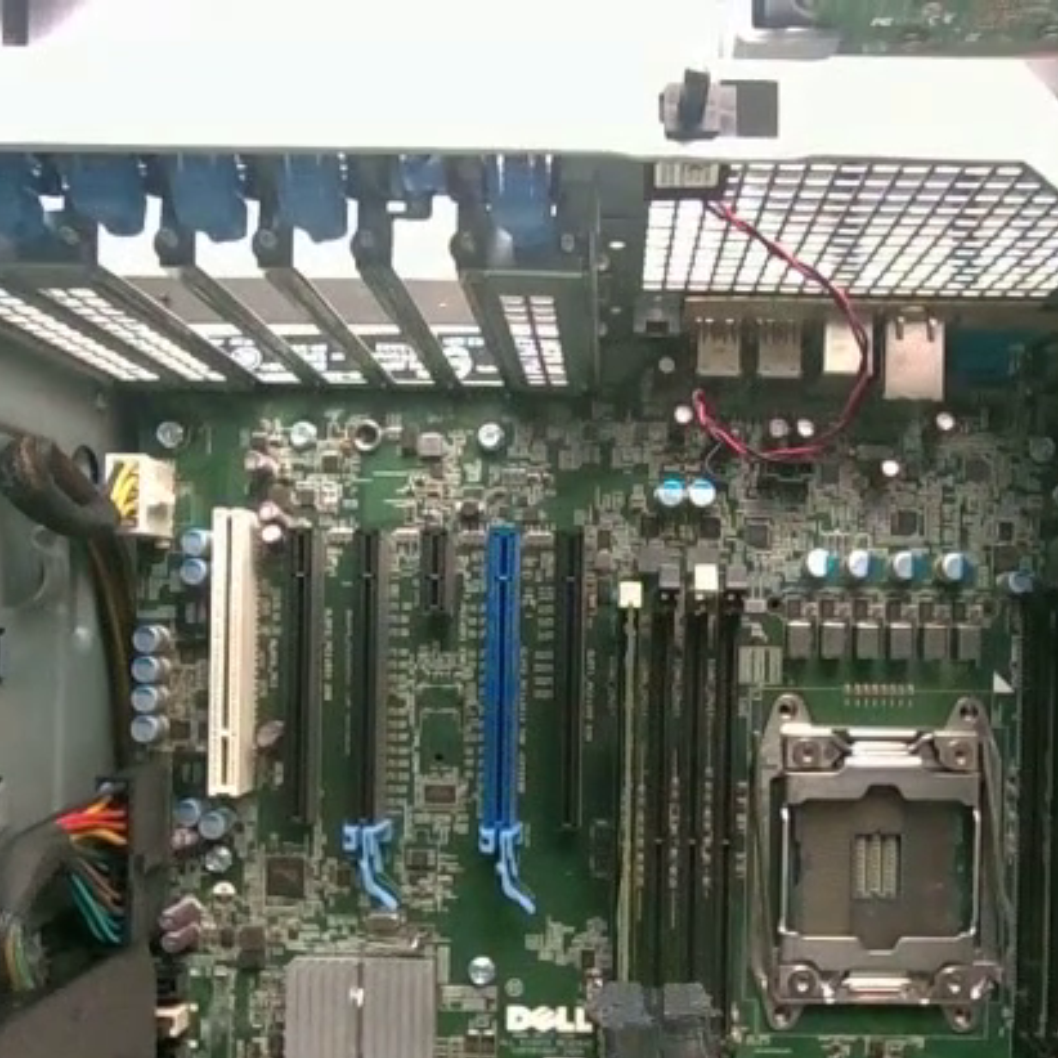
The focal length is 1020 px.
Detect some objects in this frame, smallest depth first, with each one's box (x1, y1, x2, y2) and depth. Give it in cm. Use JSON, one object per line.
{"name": "multicolored cable bundle", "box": [57, 798, 129, 945], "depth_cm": 28.0}
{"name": "white expansion slot", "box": [206, 507, 260, 798], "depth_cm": 30.2}
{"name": "blue expansion slot", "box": [479, 528, 535, 914], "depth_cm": 30.4}
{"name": "black memory slot", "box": [553, 530, 587, 829], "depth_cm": 30.4}
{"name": "black memory slot", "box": [350, 530, 384, 821], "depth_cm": 30.6}
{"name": "black memory slot", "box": [283, 525, 324, 829], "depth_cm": 30.7}
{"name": "black expansion slot", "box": [420, 528, 456, 631], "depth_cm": 30.8}
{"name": "black memory slot", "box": [695, 595, 744, 1032], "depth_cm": 30.9}
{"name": "silver CPU socket", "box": [749, 695, 1004, 1030], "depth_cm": 31.1}
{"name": "black memory slot", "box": [1014, 600, 1055, 1050], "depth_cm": 31.2}
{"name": "black memory slot", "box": [667, 595, 710, 981], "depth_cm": 31.2}
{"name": "black memory slot", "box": [638, 589, 677, 986], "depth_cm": 31.3}
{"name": "black memory slot", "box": [610, 608, 641, 981], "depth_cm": 31.4}

